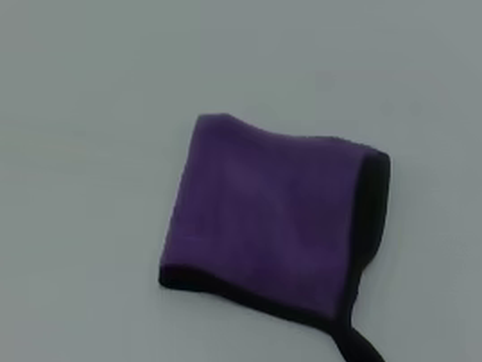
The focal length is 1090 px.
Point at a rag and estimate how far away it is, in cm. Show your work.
Pixel: (275, 215)
Edge pixels: (170, 219), (367, 268)
Size in pixels = sqrt((367 - 170)**2 + (268 - 219)**2) = 203 px
Actual size ~ 11.0 cm
Depth = focal length * actual size / size in pixels = 1090 * 11.0 / 203 = 59.1 cm
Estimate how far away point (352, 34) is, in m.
0.71
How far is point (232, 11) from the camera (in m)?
0.72
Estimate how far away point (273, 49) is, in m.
0.70
